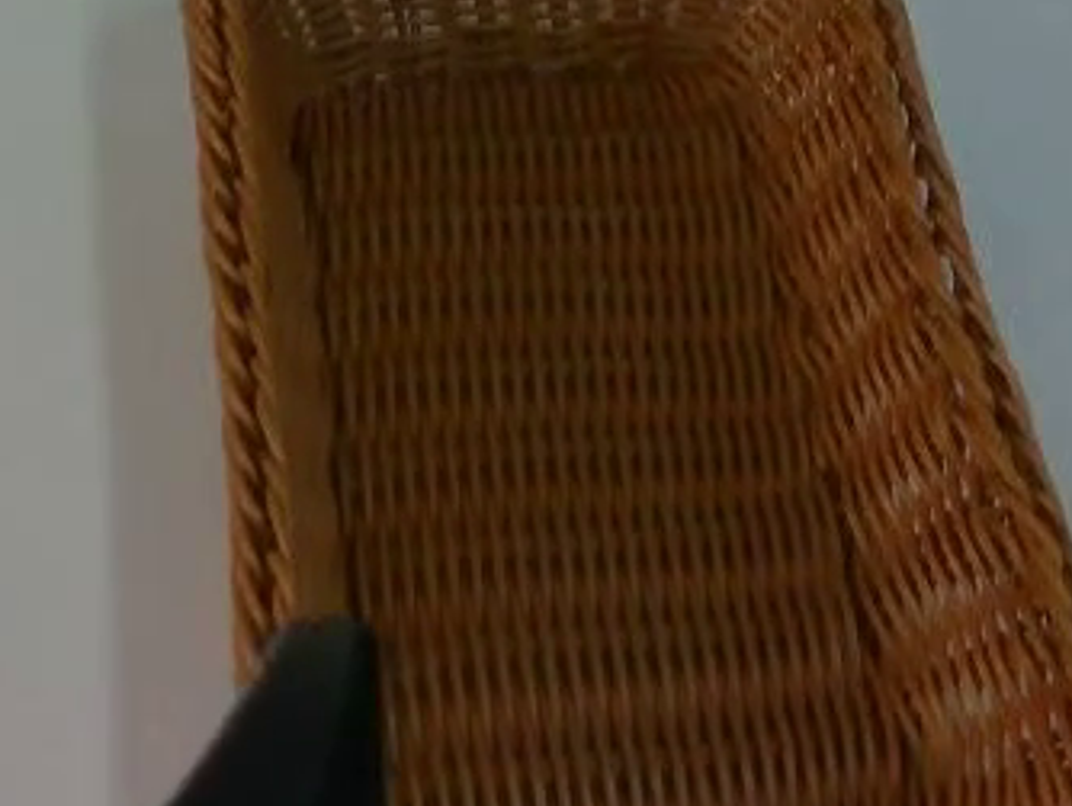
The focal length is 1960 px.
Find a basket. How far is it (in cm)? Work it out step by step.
Location: (624, 396)
Edges: (227, 446), (1013, 382)
Apparent size = √((1013 − 227)² + (446 − 382)²) = 789 px
Actual size ≈ 18.3 cm
Distance from the camera = focal length × actual size / apparent size = 1960 × 18.3 / 789 = 45.5 cm
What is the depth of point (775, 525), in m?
0.482
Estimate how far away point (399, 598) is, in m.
0.460
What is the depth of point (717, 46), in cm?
56.4
